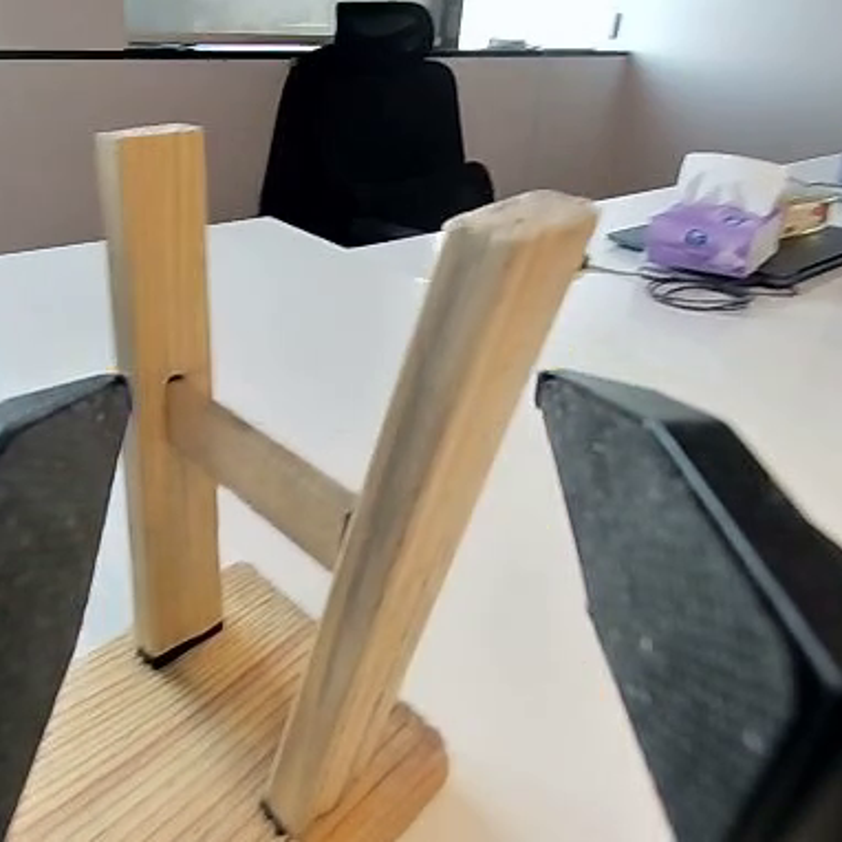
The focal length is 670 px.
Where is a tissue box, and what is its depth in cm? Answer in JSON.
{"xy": [702, 236], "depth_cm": 75.6}
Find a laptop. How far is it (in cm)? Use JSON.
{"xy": [803, 258], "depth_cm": 79.7}
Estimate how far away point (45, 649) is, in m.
0.077
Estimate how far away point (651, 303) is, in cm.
71.9
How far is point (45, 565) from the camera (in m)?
0.077
